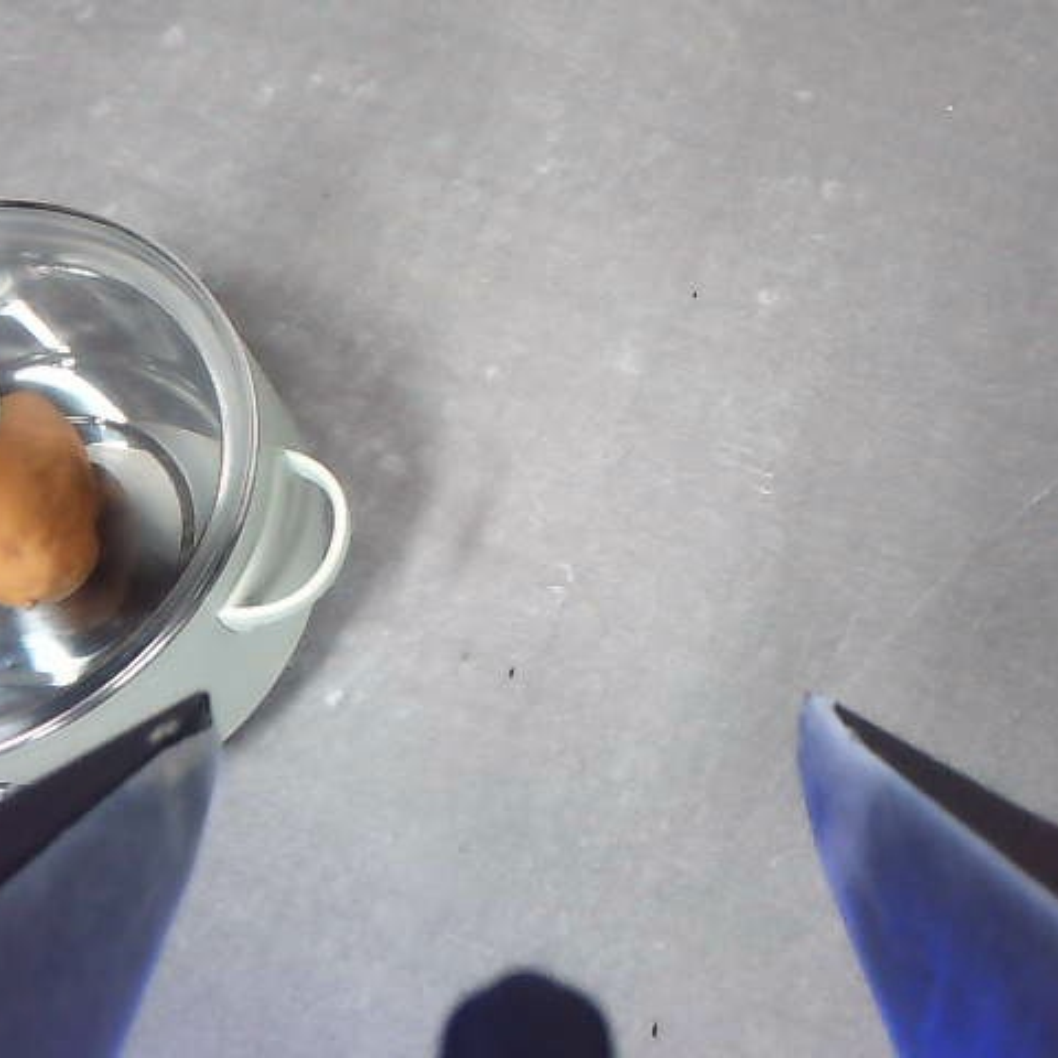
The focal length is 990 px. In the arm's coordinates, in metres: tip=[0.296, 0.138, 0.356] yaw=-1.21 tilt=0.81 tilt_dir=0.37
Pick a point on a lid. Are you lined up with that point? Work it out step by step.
Lid: pixel (120, 331)
Spot straight below the gripper: (501, 912)
Offset right in the picture ≈ -0.172 m
Offset up in the picture ≈ 0.229 m
Picture right, in the arm's axes = (cos(yaw), sin(yaw)) = (cos(-1.21), sin(-1.21)) = (0.353, -0.936)
Picture up, in the arm's axes = (-sin(yaw), cos(yaw)) = (0.936, 0.353)
Move = offset right * picture right + offset up * picture up = -0.172 * (0.353, -0.936) + 0.229 * (0.936, 0.353) = (0.154, 0.242) m
Target = tip + move = (0.296, 0.138) + (0.154, 0.242) = (0.450, 0.380) m
Distance to move = sqrt(0.154^2 + 0.242^2) = 0.287 m
Lined up (within 0.02 m)? 0.287 >= 0.02, so no
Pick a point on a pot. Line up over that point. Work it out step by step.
Pot: pixel (285, 578)
Spot straight below the gripper: (501, 912)
Offset right in the picture ≈ -0.089 m
Offset up in the picture ≈ 0.116 m
Picture right, in the arm's axes = (cos(yaw), sin(yaw)) = (cos(-1.21), sin(-1.21)) = (0.353, -0.936)
Picture up, in the arm's axes = (-sin(yaw), cos(yaw)) = (0.936, 0.353)
Move = offset right * picture right + offset up * picture up = -0.089 * (0.353, -0.936) + 0.116 * (0.936, 0.353) = (0.077, 0.124) m
Target = tip + move = (0.296, 0.138) + (0.077, 0.124) = (0.373, 0.262) m
Distance to move = sqrt(0.077^2 + 0.124^2) = 0.146 m
Lined up already (within 0.02 m)? 0.146 >= 0.02, so no
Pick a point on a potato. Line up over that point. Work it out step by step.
Potato: pixel (18, 510)
Spot straight below the gripper: (501, 912)
Offset right in the picture ≈ -0.198 m
Offset up in the picture ≈ 0.142 m
Picture right, in the arm's axes = (cos(yaw), sin(yaw)) = (cos(-1.21), sin(-1.21)) = (0.353, -0.936)
Picture up, in the arm's axes = (-sin(yaw), cos(yaw)) = (0.936, 0.353)
Move = offset right * picture right + offset up * picture up = -0.198 * (0.353, -0.936) + 0.142 * (0.936, 0.353) = (0.063, 0.235) m
Target = tip + move = (0.296, 0.138) + (0.063, 0.235) = (0.359, 0.373) m
Distance to move = sqrt(0.063^2 + 0.235^2) = 0.243 m
Lined up already (within 0.02 m)? 0.243 >= 0.02, so no
